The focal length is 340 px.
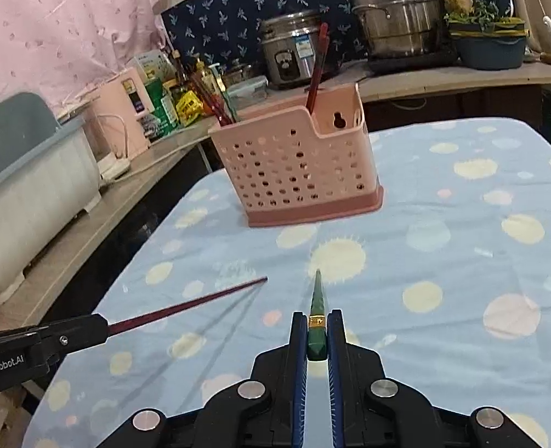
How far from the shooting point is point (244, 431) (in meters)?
0.065

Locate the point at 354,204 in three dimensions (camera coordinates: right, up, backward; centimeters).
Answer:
(9.6, 2.4, -40.7)

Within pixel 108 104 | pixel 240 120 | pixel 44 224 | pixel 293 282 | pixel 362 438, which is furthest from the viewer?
pixel 108 104

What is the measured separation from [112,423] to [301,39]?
43.47 inches

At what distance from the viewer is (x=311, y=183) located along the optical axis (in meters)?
0.403

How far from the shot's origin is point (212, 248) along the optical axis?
46.7 cm

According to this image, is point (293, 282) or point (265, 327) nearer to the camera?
point (265, 327)

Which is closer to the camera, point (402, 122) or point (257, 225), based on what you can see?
point (257, 225)

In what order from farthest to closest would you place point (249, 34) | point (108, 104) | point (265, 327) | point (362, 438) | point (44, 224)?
point (249, 34), point (108, 104), point (44, 224), point (265, 327), point (362, 438)

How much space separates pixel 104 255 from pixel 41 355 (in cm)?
76.7

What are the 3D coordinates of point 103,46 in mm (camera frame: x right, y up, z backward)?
(-652, 648, -1013)

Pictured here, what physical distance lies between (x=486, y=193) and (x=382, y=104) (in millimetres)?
581

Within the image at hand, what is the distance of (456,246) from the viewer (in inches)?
11.67

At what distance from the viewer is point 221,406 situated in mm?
68

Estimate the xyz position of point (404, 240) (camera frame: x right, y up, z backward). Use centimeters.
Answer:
(13.3, -1.6, -33.3)

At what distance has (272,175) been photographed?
0.414 metres

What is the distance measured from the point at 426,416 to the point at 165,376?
298 millimetres

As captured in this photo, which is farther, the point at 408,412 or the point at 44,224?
the point at 44,224

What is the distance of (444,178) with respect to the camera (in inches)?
15.83

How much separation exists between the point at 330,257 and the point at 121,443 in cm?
31.4

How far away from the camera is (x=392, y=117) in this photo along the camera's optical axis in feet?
2.858

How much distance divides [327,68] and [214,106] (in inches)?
30.56

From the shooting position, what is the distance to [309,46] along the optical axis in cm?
101.0
